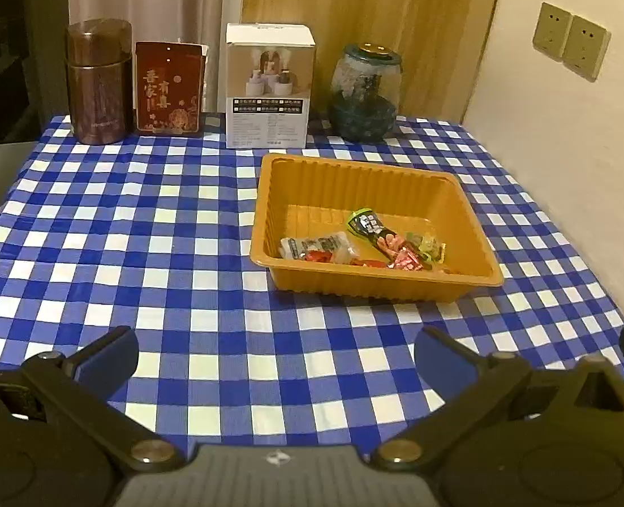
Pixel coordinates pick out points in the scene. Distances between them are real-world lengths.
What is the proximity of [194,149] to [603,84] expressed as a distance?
66.7cm

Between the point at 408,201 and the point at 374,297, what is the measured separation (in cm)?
17.8

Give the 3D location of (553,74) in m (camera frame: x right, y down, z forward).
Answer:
(0.427, -0.299, 0.598)

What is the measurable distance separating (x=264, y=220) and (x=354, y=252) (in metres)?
0.117

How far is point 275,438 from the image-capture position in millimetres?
332

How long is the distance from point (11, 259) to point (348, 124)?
1.863ft

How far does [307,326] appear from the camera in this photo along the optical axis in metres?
0.429

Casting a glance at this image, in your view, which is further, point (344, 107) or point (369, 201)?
point (344, 107)

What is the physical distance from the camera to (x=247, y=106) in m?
0.621

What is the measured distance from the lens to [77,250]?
44.2cm

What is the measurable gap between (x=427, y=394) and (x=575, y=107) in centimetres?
52.1

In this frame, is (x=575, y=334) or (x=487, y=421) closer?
(x=487, y=421)

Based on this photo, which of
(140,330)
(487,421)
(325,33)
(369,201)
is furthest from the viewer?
(325,33)

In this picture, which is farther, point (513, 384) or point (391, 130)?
point (391, 130)

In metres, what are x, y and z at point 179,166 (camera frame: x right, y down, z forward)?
(-0.199, -0.130, 0.605)

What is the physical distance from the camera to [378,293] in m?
0.457

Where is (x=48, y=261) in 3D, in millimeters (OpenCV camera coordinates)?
(-303, 13, 420)

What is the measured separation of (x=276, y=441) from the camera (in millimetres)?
331

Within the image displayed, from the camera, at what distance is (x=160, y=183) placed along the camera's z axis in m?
0.565

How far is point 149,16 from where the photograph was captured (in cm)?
128.2

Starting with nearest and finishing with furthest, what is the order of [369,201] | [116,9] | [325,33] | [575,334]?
[575,334] → [369,201] → [325,33] → [116,9]

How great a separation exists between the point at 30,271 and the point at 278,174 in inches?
13.14

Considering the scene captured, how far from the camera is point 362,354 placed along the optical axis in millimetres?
411
